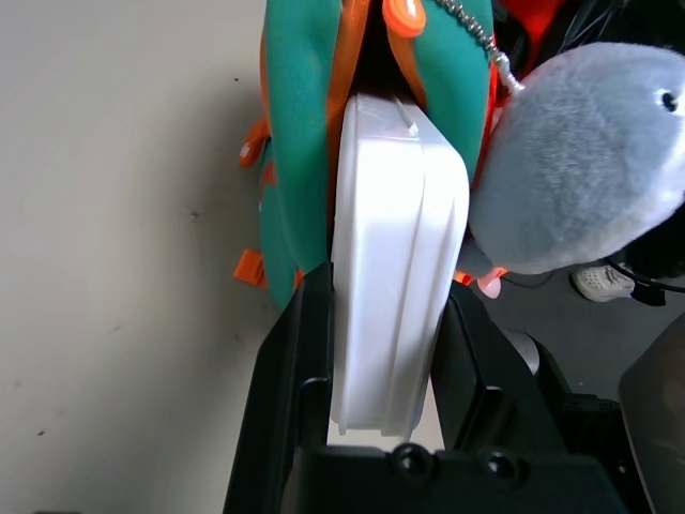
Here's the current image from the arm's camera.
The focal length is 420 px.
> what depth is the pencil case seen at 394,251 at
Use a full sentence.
The pencil case seen at 394,251 lies at roughly 102 mm from the camera.
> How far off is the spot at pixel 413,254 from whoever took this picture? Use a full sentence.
The spot at pixel 413,254 is at a depth of 103 mm.
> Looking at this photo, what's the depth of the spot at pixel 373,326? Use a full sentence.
The spot at pixel 373,326 is at a depth of 111 mm.
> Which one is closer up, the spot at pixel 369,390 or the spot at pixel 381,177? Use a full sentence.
Comparing how far the spot at pixel 369,390 and the spot at pixel 381,177 are from the camera, the nearer is the spot at pixel 381,177.
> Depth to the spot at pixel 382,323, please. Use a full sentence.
The depth of the spot at pixel 382,323 is 111 mm.
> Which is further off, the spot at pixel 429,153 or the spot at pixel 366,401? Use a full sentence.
Measured from the camera, the farther of the spot at pixel 429,153 and the spot at pixel 366,401 is the spot at pixel 366,401.
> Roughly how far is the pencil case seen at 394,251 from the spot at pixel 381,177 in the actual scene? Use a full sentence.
The distance of the pencil case seen at 394,251 from the spot at pixel 381,177 is about 18 mm.
